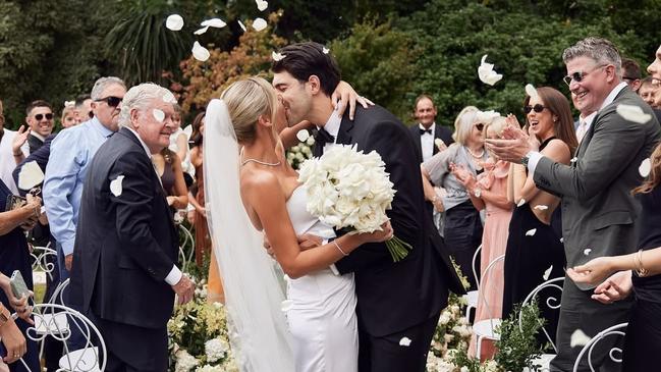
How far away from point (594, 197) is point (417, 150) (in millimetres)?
993

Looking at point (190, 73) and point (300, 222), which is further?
point (190, 73)

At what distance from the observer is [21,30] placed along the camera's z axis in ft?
60.7

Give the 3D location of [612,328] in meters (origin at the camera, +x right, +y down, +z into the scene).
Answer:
(1.22, 0.62, 3.98)

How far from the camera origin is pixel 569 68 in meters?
4.46

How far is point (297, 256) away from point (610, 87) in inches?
69.6

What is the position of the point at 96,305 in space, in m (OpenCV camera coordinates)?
(-1.25, 0.64, 4.91)

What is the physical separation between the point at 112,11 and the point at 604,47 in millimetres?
15896

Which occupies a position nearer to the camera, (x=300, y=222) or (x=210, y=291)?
(x=300, y=222)

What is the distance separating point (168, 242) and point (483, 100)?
1107 centimetres

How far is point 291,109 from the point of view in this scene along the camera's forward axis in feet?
12.9

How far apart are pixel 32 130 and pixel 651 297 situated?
23.5 feet

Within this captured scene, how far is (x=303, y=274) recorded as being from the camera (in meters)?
3.84

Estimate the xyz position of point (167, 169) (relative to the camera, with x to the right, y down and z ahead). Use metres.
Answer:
(-1.53, -0.15, 8.61)

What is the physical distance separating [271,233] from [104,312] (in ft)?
4.82

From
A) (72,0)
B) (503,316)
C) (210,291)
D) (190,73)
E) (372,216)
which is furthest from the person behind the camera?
(72,0)

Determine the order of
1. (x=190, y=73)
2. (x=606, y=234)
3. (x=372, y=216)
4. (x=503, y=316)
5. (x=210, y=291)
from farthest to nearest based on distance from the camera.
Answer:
(x=190, y=73) > (x=210, y=291) > (x=503, y=316) > (x=606, y=234) > (x=372, y=216)

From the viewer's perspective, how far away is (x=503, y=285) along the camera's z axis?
626 centimetres

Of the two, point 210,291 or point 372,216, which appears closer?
point 372,216

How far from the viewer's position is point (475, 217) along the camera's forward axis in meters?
8.30

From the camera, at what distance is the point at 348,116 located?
3918 mm

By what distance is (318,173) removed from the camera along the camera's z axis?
3621 mm

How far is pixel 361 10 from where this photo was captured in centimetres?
1811
